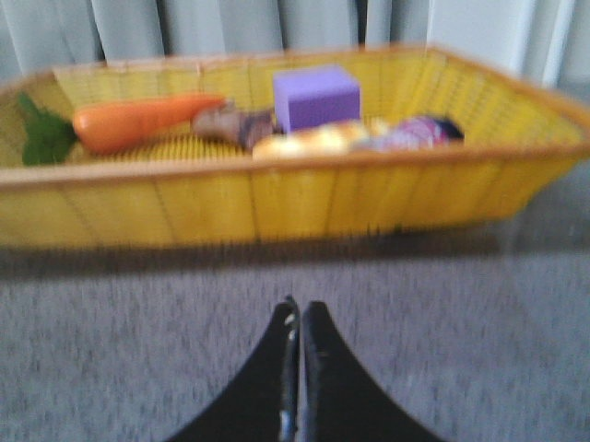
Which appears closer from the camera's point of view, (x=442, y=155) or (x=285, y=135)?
(x=442, y=155)

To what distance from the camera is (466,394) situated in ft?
0.58

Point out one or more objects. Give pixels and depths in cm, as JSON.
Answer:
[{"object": "yellow basket", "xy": [277, 203], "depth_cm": 23.0}]

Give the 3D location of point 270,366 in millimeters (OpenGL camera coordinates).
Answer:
(-5, -28, -82)

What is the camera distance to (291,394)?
2.94 inches

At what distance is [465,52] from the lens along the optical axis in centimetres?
60.8

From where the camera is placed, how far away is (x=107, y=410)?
0.576 ft

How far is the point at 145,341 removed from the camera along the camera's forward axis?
20.6cm

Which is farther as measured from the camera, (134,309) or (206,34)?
(206,34)

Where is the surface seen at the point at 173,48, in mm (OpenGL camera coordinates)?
(-170, 222, -618)

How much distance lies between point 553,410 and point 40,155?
1.189 ft

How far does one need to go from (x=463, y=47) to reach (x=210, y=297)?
0.53 meters

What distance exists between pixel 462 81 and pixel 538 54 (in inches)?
12.52

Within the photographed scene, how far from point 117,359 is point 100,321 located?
0.095 feet

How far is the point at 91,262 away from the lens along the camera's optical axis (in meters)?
0.26

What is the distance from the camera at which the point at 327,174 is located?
0.21m

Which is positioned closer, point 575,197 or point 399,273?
point 399,273

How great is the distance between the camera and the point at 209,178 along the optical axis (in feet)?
0.69
